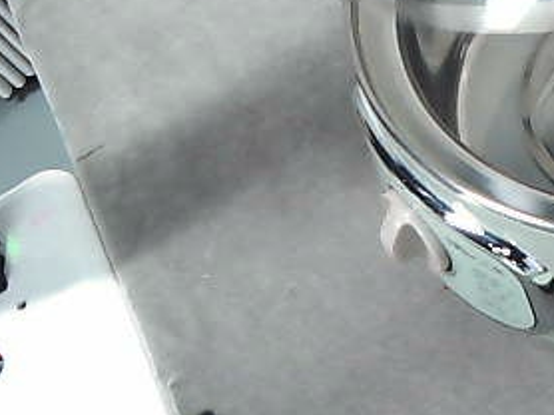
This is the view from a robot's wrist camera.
**Would you say the surface at (240, 194) lies more than 100 cm from where the camera is?**
No.

**Determine whether the surface at (94, 370) or the surface at (409, 6) is closer to the camera.**
The surface at (409, 6).

**Please report the distance between the lens and the surface at (311, 162).**
~48.8 cm.

**Tell me the distance from the viewpoint to the surface at (266, 16).**
~55.1 cm.

**Is it the surface at (461, 240) or the surface at (465, 104) that's farther from the camera?**
The surface at (465, 104).

**How much distance lies between the surface at (409, 6) and the surface at (311, 162), point to point?**
~14.0 cm.

